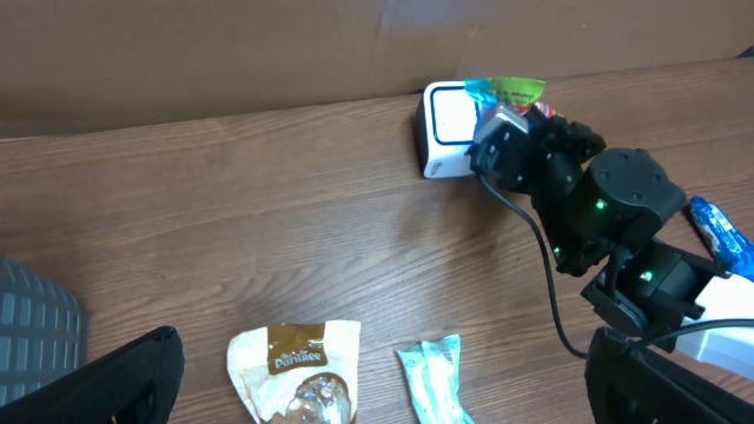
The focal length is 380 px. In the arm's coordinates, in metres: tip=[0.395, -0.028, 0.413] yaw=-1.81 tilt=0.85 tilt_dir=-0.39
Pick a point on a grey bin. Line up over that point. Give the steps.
Grey bin: pixel (43, 317)
Going straight down, the gripper lands at: (323, 362)
Offset right in the image ≈ -0.270 m
Offset up in the image ≈ 0.035 m
Image right, in the arm's axes = (cos(yaw), sin(yaw)) = (cos(-1.81), sin(-1.81)) = (-0.237, -0.972)
Image up, in the arm's axes = (-sin(yaw), cos(yaw)) = (0.972, -0.237)
Move = offset right × image right + offset up × image up = -0.270 × (-0.237, -0.972) + 0.035 × (0.972, -0.237) = (0.098, 0.254) m
New position = tip + move = (0.395, -0.028) + (0.098, 0.254) = (0.493, 0.226) m
Length of the move = √(0.098² + 0.254²) = 0.272 m
Lined up before the move (within 0.02 m)? 0.272 ≥ 0.02, so no
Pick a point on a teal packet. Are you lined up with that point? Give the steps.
Teal packet: pixel (430, 360)
Going straight down, the gripper lands at: (323, 362)
Offset right in the image ≈ 0.135 m
Offset up in the image ≈ 0.003 m
Image right, in the arm's axes = (cos(yaw), sin(yaw)) = (cos(-1.81), sin(-1.81)) = (-0.237, -0.972)
Image up, in the arm's axes = (-sin(yaw), cos(yaw)) = (0.972, -0.237)
Move = offset right × image right + offset up × image up = 0.135 × (-0.237, -0.972) + 0.003 × (0.972, -0.237) = (-0.029, -0.132) m
New position = tip + move = (0.395, -0.028) + (-0.029, -0.132) = (0.366, -0.160) m
Length of the move = √((-0.029)² + (-0.132)²) = 0.135 m
Lined up (within 0.02 m)? 0.135 ≥ 0.02, so no
